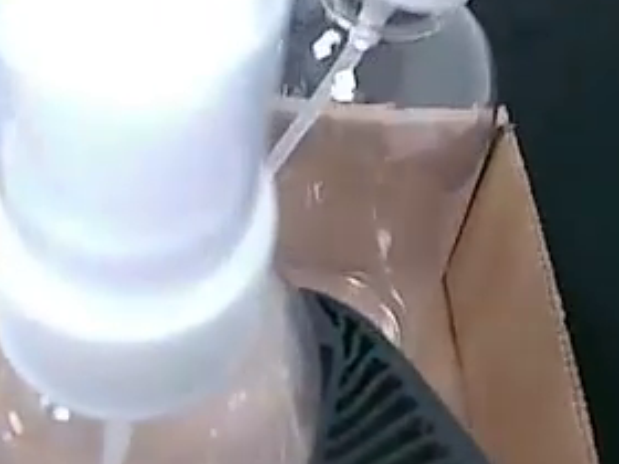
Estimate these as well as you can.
What is the depth value of the spot at pixel (500, 180) (centimetres)? 21.4
If I'm looking through this camera, how far away is the spot at pixel (487, 206) (centimetres)? 21.9
Depth of the spot at pixel (611, 228) from the viewer (centimetres)? 25.6
Between the spot at pixel (491, 155) and the spot at pixel (441, 425), which is further from where the shot was taken? spot at pixel (491, 155)
